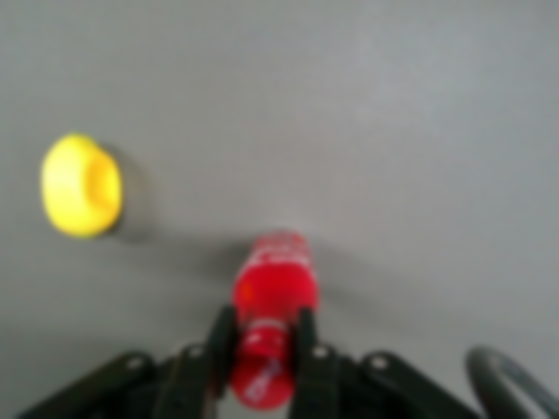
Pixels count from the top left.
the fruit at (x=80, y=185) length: 8.3 cm
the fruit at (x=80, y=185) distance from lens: 25.7 cm
